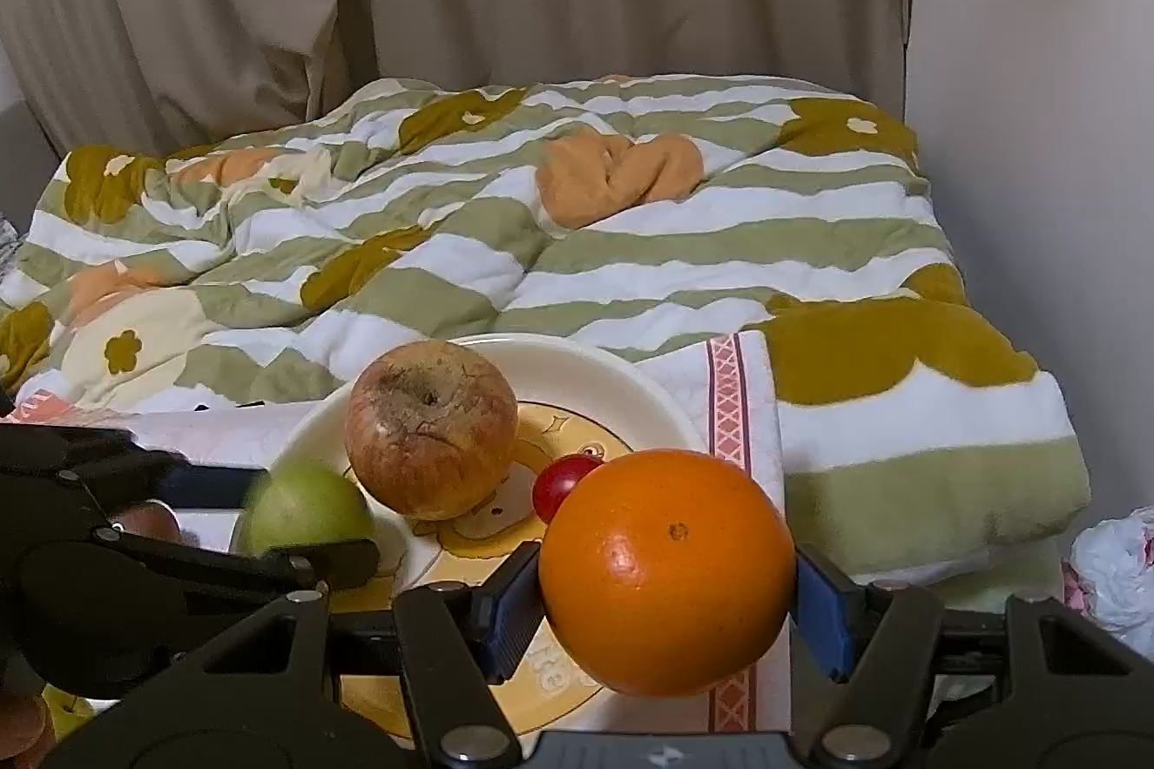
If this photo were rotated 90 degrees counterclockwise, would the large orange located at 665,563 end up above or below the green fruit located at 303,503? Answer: above
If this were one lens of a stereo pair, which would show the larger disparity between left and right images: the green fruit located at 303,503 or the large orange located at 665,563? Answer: the large orange
